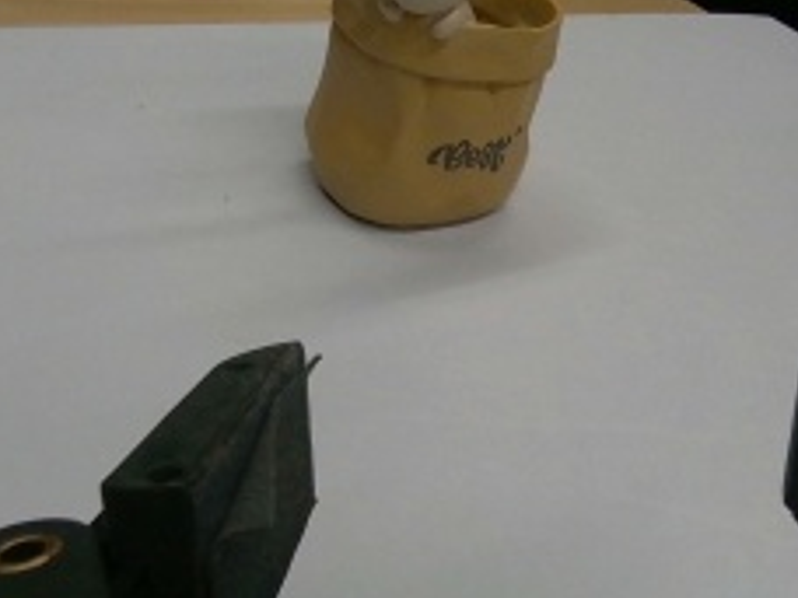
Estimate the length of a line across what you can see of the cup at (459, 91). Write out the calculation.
Actual span: about 7.5 cm
Edge pixels: (325, 61), (534, 108)
Span in pixels = sqrt((534 - 325)^2 + (108 - 61)^2) = 214 px
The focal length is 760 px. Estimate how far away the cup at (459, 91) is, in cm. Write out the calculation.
Depth = focal length * actual span / span in pixels = 760 * 7.5 / 214 = 26.6 cm
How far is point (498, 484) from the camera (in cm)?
20.8
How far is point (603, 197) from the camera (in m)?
0.341
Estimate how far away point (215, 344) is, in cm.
22.0
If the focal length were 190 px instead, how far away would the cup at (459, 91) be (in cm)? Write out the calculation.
Depth = focal length * actual span / span in pixels = 190 * 7.5 / 214 = 6.7 cm
